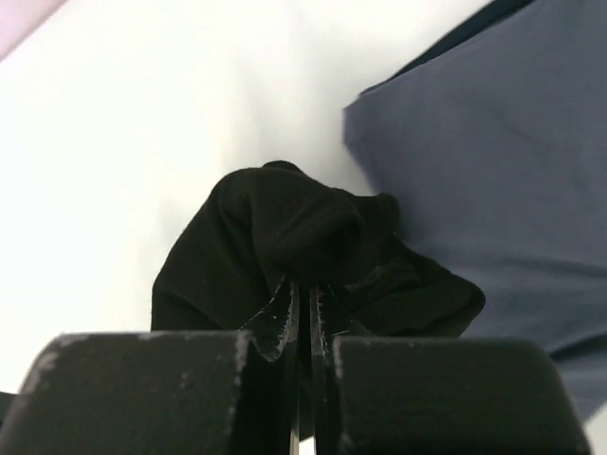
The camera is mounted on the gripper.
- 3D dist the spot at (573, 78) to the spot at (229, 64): 34.4 cm
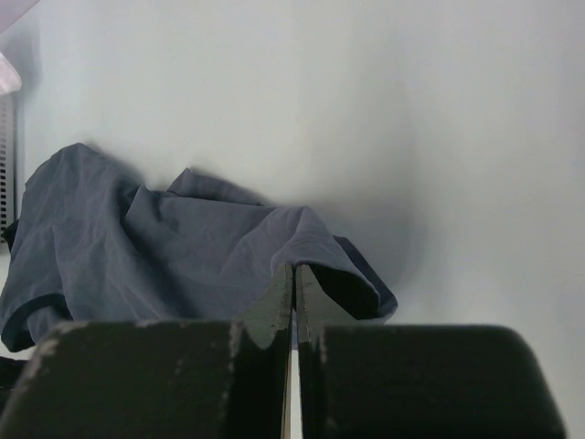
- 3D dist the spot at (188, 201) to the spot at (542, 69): 31.5 cm
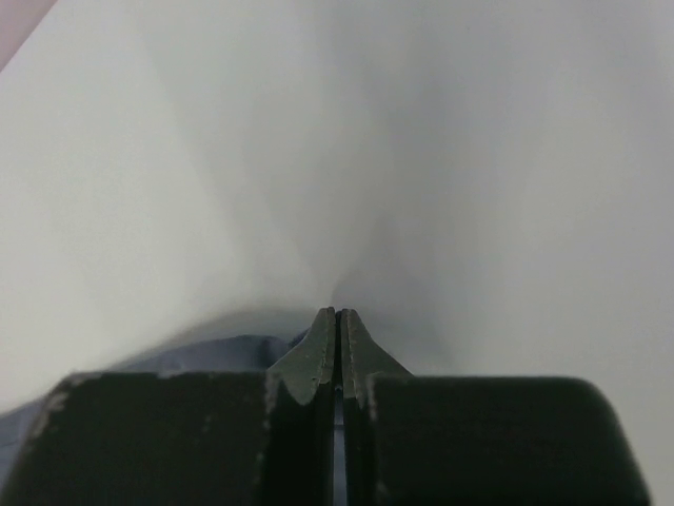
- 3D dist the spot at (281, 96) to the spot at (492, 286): 10.9 cm
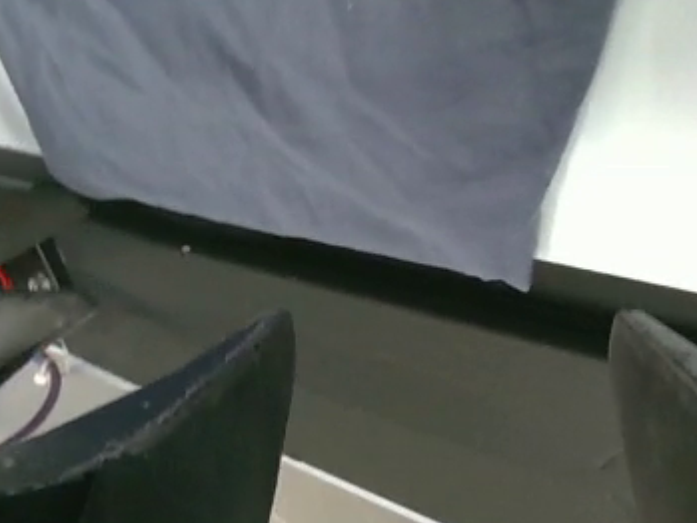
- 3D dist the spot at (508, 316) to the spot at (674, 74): 9.4 cm
